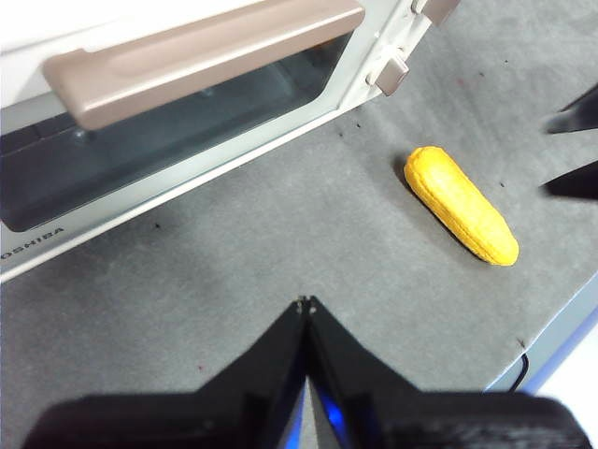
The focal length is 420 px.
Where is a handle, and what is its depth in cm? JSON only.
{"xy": [115, 83], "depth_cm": 14.7}
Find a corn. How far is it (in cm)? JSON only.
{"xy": [434, 177], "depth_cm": 38.4}
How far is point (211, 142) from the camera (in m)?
0.293
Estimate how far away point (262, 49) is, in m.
0.173
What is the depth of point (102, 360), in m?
0.285
